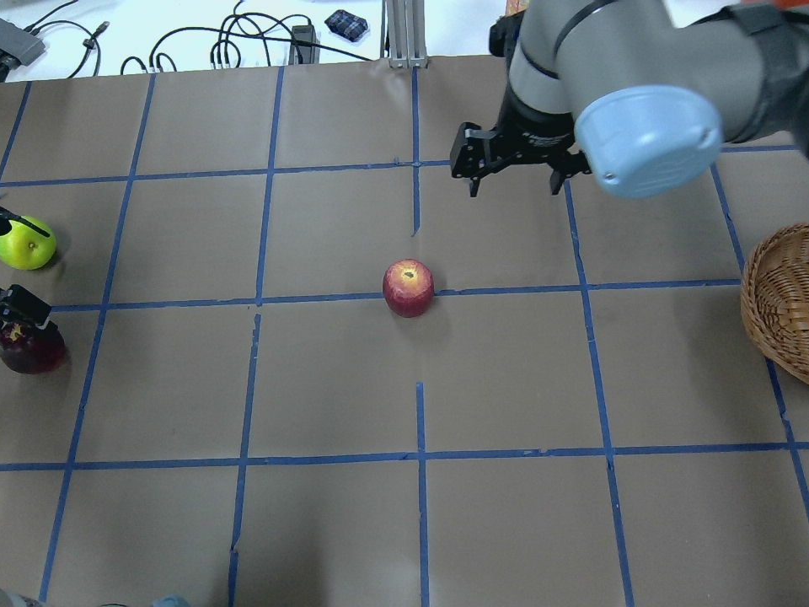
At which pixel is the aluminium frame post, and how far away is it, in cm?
(403, 40), 100.7 cm
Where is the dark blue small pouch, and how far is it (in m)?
(348, 26), 1.203 m
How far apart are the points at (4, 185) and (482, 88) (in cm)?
84.4
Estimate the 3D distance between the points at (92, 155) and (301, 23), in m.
0.50
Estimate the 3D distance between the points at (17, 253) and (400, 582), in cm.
73.0
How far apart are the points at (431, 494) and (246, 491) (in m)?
0.24
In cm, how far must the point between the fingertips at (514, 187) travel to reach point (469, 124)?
12.0
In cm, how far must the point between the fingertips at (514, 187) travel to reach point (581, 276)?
27.3
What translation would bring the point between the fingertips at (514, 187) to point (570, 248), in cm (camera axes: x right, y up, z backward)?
12.9, -4.6, -23.8
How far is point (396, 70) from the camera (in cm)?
105.4
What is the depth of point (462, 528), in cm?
74.5
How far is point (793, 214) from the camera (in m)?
0.90
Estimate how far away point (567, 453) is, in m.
0.78
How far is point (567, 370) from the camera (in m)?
0.82
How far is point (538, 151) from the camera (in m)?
0.54
